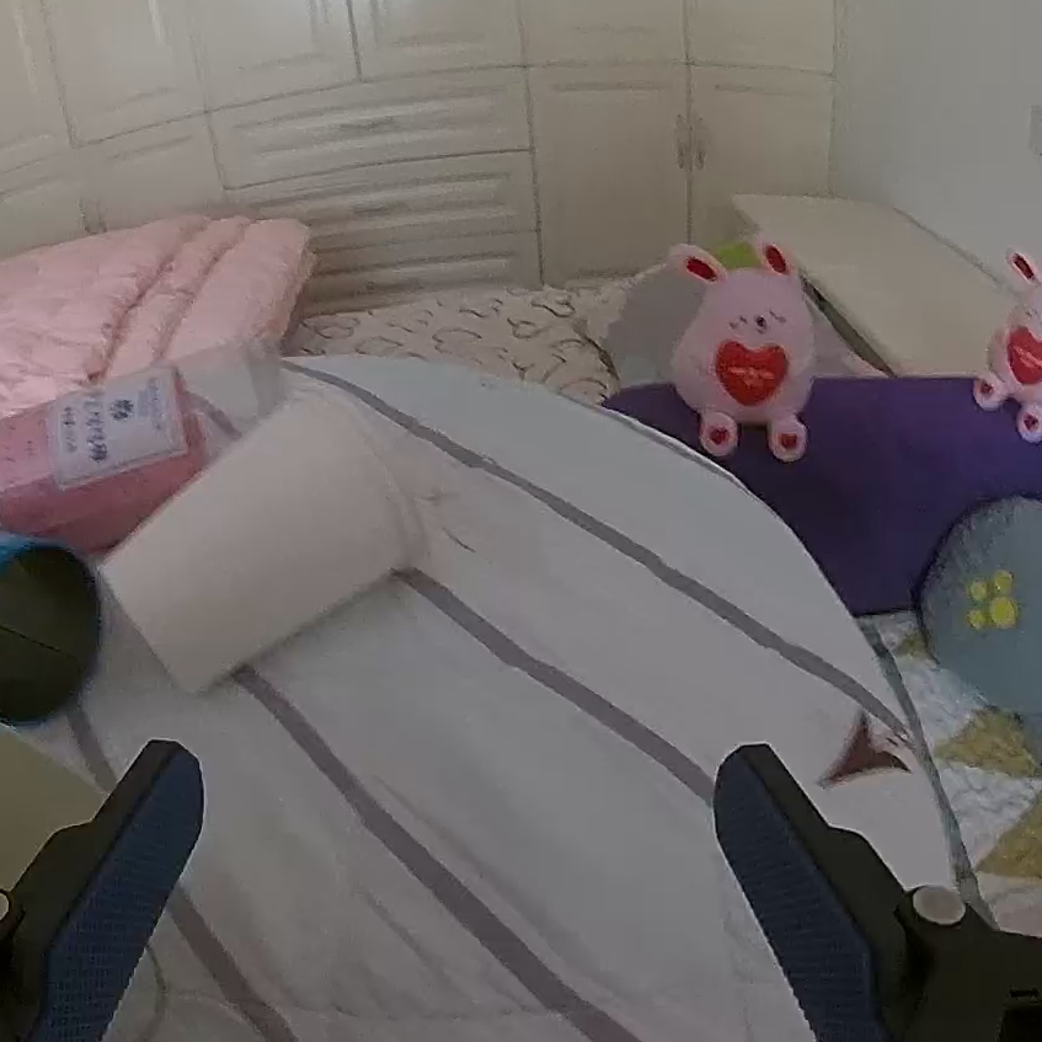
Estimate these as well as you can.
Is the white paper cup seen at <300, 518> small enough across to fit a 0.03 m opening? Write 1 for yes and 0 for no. 0
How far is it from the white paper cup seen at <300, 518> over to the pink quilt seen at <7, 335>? 1.061 m
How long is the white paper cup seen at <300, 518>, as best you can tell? 0.091 m
